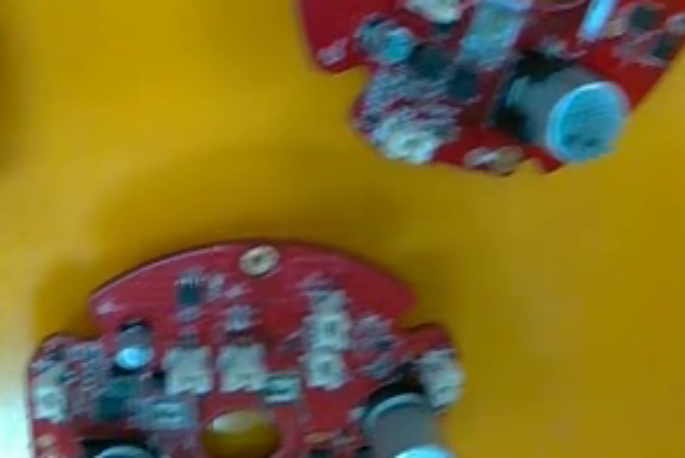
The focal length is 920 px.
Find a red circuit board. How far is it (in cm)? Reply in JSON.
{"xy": [309, 340], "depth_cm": 18.7}
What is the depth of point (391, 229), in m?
0.194
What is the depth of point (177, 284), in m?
0.180
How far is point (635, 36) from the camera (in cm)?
18.1
